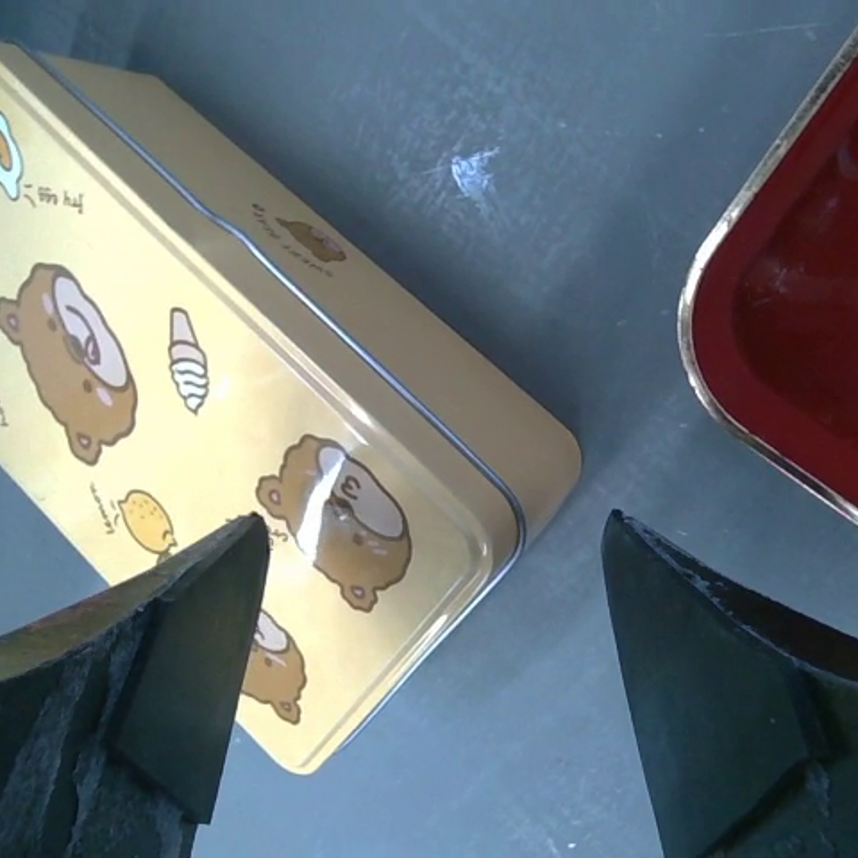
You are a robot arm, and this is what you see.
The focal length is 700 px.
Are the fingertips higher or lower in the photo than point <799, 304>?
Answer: lower
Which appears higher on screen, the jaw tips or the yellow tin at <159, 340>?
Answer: the yellow tin at <159, 340>
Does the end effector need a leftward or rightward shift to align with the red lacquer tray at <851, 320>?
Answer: right
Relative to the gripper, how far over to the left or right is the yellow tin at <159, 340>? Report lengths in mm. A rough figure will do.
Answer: left by 67 millimetres
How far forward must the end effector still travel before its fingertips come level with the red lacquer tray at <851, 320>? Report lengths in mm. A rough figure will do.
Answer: 34 millimetres
